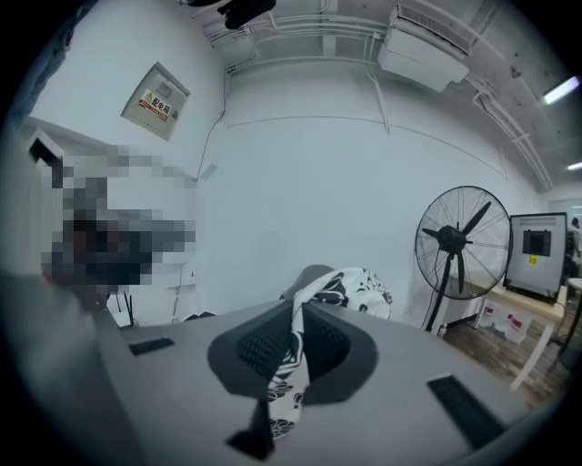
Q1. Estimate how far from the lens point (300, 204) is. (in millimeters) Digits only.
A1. 1132

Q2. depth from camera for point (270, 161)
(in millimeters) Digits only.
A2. 1165

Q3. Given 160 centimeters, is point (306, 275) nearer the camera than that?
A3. Yes

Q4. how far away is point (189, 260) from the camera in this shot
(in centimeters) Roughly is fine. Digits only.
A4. 115

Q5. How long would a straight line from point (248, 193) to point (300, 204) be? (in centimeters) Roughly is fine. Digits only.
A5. 49

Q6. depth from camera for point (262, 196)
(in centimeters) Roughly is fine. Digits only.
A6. 117

